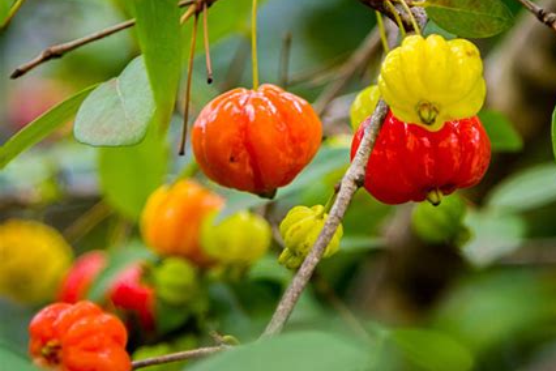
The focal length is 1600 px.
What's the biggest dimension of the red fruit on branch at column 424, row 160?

3 cm

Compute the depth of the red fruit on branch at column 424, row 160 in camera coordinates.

31 cm

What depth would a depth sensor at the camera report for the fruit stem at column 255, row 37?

33 cm

